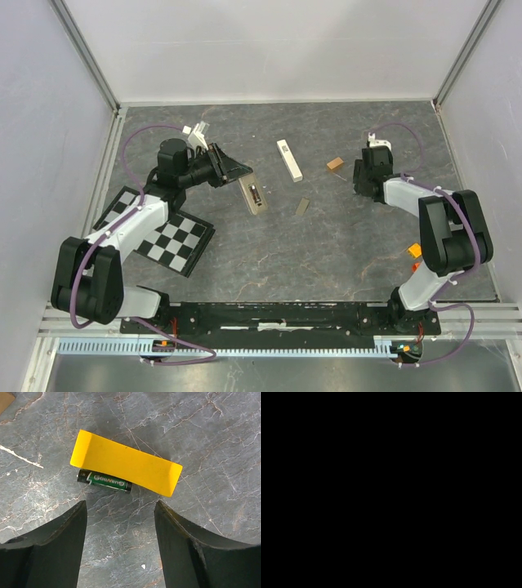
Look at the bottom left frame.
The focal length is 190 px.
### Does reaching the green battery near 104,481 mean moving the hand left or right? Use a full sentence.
From the hand's current position, the green battery near 104,481 is to the left.

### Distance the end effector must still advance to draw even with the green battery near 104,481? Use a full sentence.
Measured along the approach axis, the fingertips are short of the green battery near 104,481 by 0.9 cm.

